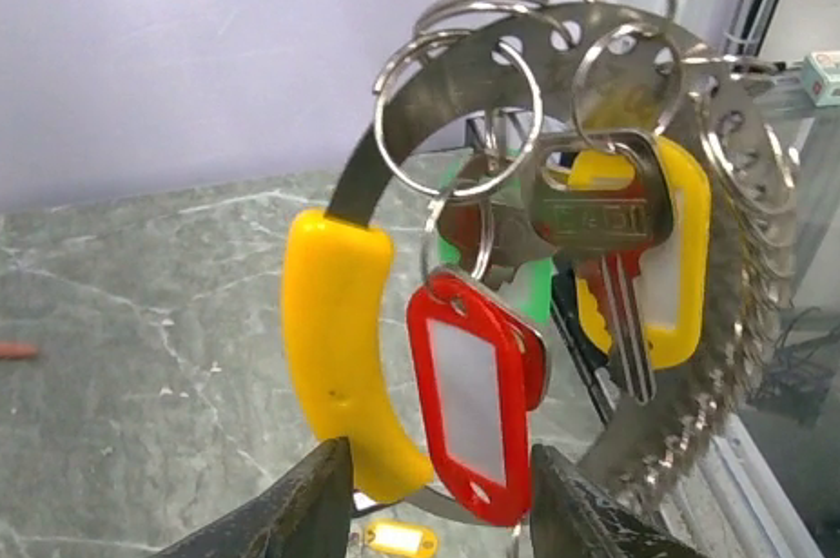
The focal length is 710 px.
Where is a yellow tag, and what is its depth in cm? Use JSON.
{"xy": [398, 538], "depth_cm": 46.6}
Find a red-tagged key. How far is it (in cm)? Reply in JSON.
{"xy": [467, 352], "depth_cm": 12.5}
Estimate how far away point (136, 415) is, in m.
0.538
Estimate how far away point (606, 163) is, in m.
0.113
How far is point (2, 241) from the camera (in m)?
0.676
